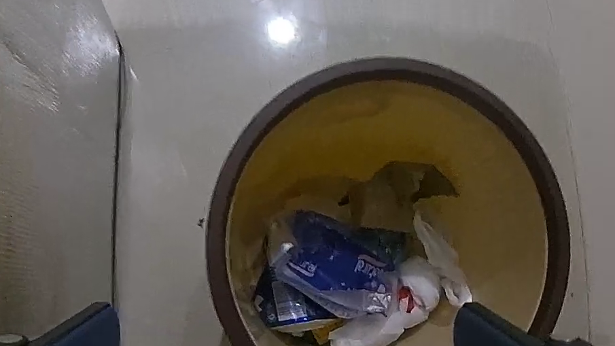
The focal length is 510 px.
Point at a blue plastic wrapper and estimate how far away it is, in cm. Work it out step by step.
Position in the image: (330, 262)
Endpoints: (269, 251), (395, 281)
Span in the image = √((395 - 269)² + (281 - 251)²) = 130 px
Physical span ≈ 12.1 cm
Depth = focal length · physical span / span in the image = 510 · 12.1 / 130 = 47.5 cm
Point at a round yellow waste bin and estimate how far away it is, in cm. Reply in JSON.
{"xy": [353, 118], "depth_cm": 39.4}
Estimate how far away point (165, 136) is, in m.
0.57
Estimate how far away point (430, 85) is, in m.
0.34
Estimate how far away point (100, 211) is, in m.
0.46
